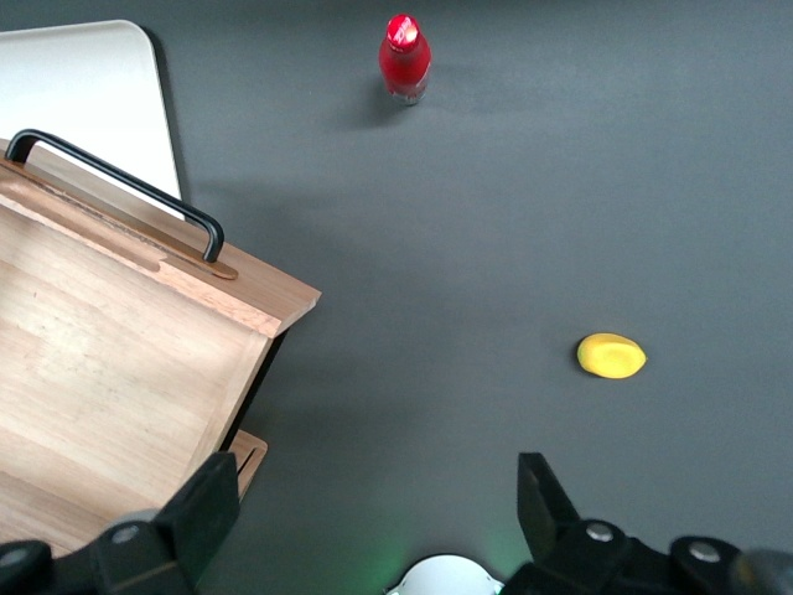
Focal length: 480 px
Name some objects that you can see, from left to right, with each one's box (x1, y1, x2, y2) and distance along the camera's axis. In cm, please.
1. wooden box: [0, 135, 320, 554]; 43.4 cm
2. white tray: [0, 21, 181, 198]; 58.0 cm
3. red bottle: [379, 14, 431, 105]; 41.4 cm
4. yellow lemon: [577, 333, 647, 379]; 59.0 cm

